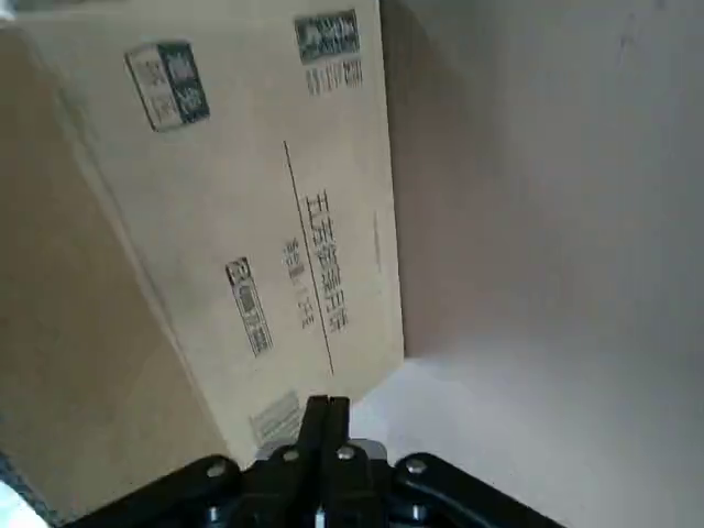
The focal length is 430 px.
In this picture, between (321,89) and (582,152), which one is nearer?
(582,152)

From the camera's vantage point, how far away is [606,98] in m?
0.200

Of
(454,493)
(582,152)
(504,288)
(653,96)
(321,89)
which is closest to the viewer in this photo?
(454,493)

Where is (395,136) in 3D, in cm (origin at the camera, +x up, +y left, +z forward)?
(9.3, -3.0, 30.7)

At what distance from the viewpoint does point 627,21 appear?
182 millimetres

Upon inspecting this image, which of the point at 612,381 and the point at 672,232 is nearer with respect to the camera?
the point at 672,232

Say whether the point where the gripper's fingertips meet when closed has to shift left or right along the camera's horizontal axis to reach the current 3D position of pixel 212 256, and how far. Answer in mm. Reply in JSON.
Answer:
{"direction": "left", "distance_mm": 72}

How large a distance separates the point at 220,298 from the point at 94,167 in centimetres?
10.0

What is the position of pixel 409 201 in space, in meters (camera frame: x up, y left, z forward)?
(0.049, -0.043, 0.327)

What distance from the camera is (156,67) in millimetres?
188

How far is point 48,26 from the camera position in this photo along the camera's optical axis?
0.522ft

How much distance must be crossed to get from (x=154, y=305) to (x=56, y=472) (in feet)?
0.315

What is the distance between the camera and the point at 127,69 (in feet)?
0.593

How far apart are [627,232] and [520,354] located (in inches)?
5.03

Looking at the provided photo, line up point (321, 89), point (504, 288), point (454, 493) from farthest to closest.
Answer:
point (504, 288) → point (321, 89) → point (454, 493)

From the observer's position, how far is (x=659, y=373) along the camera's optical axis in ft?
0.795

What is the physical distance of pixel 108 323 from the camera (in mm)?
215

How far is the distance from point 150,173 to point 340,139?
12.0cm

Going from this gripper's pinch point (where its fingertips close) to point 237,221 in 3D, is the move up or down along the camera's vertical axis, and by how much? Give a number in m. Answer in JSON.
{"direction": "up", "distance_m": 0.080}

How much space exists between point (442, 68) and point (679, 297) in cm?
18.0

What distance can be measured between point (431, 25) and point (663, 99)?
0.129 meters

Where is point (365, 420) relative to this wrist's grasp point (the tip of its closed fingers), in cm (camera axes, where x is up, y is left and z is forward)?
(-15.9, -2.5, 42.9)

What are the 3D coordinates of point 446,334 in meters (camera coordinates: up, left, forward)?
(-0.060, -0.080, 0.370)

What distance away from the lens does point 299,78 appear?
0.780 ft

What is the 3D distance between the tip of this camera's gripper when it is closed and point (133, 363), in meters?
0.134

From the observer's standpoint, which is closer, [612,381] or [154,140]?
[154,140]

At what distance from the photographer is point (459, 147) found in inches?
10.74
